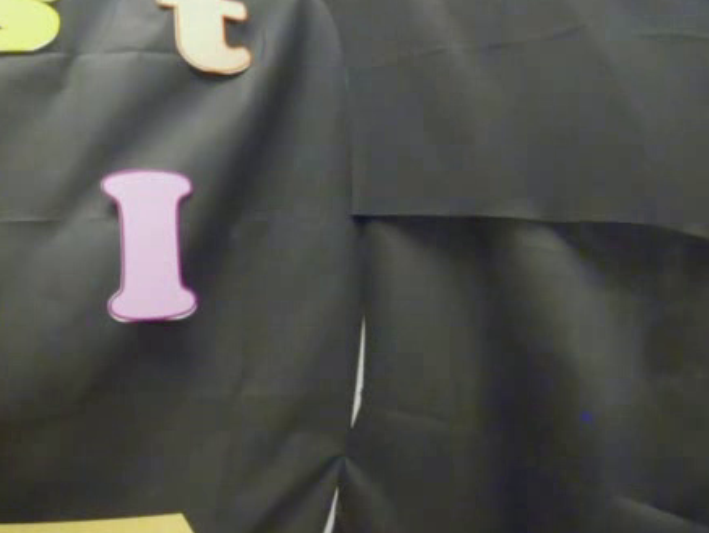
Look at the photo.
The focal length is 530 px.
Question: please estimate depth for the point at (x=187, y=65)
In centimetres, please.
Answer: 107.4

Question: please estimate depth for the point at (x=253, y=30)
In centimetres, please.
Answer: 117.1

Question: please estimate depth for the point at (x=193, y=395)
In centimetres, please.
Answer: 96.2

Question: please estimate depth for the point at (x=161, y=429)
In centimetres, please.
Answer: 91.7

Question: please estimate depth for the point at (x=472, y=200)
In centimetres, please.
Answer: 99.9

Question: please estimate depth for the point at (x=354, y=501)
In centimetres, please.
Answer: 113.1

